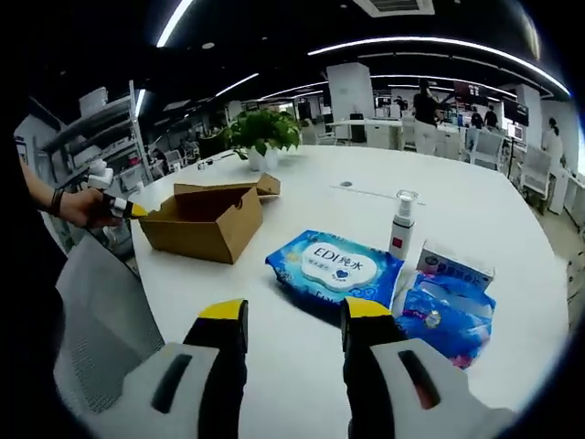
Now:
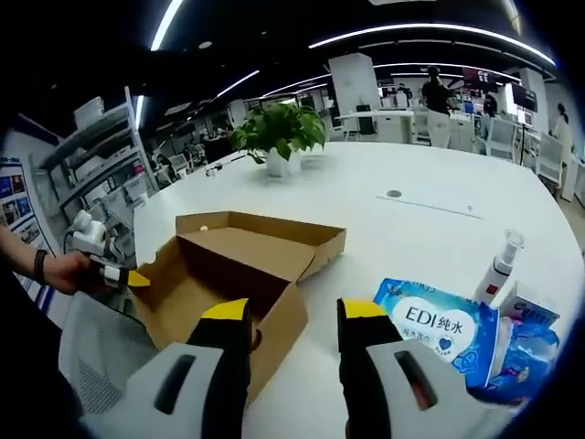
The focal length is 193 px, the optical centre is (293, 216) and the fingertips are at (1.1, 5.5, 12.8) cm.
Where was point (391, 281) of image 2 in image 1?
[311, 232]
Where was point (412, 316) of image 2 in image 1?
[319, 253]
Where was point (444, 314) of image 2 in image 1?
[347, 255]
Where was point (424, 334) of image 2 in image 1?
[325, 264]
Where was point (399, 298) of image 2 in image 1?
[314, 243]
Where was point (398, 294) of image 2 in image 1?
[314, 240]
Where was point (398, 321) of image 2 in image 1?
[306, 255]
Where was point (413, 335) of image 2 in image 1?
[316, 264]
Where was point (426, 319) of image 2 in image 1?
[329, 256]
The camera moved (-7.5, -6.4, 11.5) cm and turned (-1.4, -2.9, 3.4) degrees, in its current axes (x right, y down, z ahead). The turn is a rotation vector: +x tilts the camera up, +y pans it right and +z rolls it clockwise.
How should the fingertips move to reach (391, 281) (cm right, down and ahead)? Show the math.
In image 1: (311, 232)
Lens distortion: too large to triangulate
Depth ≈ 21.0 cm
Right of the camera ≈ 12.3 cm
Down from the camera ≈ 8.1 cm
Offset = (right, down, depth) - fingertips = (12.3, 8.1, 21.0) - (1.1, 5.5, 12.8) = (11.2, 2.6, 8.2) cm
Between the fingers? no
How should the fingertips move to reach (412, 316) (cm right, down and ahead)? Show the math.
In image 1: (319, 253)
Lens distortion: too large to triangulate
Depth ≈ 15.9 cm
Right of the camera ≈ 12.9 cm
Down from the camera ≈ 10.9 cm
Offset = (right, down, depth) - fingertips = (12.9, 10.9, 15.9) - (1.1, 5.5, 12.8) = (11.8, 5.4, 3.1) cm
Between the fingers? no
